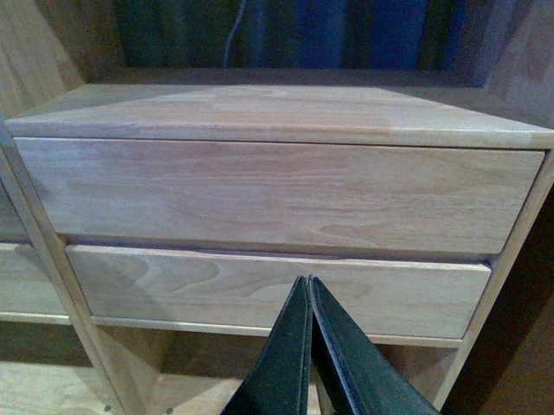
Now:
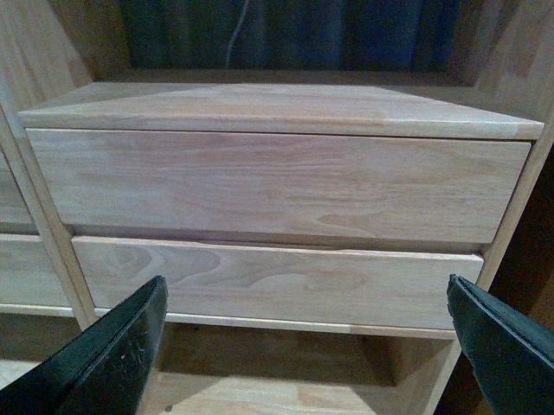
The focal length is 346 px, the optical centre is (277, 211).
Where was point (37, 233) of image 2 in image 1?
[30, 242]
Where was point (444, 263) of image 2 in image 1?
[450, 273]
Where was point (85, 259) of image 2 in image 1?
[80, 268]
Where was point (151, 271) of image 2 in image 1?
[148, 280]
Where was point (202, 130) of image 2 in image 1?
[198, 140]
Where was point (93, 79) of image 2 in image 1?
[85, 81]
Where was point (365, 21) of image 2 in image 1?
[369, 16]
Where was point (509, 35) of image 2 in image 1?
[522, 35]
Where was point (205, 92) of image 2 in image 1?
[202, 95]
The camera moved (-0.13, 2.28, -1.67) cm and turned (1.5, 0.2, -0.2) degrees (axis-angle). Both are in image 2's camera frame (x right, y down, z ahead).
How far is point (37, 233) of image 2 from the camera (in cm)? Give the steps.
In image 1: (30, 242)
Lens distortion: small
With the camera's turn undone = (30, 242) rotated by (-1.5, -0.2, 0.2) degrees = (27, 250)
Shift in y = 250 - 233 = 17 px
Pixels from centre = 250 - 211 = 39 px
Depth = (focal length × move down - pixels from centre × move ahead) / shift = (346 × 2.28 - 39 × (-1.67)) / 17 = (788.88 - (-65.13)) / 17 = 854.01 / 17 = 50.2 cm
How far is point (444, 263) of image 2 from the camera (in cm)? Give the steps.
In image 1: (450, 273)
Lens distortion: small
With the camera's turn undone = (450, 273) rotated by (-1.5, -0.2, 0.2) degrees = (449, 283)
Shift in y = 283 - 263 = 20 px
Pixels from centre = 283 - 211 = 72 px
Depth = (focal length × move down - pixels from centre × move ahead) / shift = (346 × 2.28 - 72 × (-1.67)) / 20 = (788.88 - (-120.24)) / 20 = 909.12 / 20 = 45.5 cm
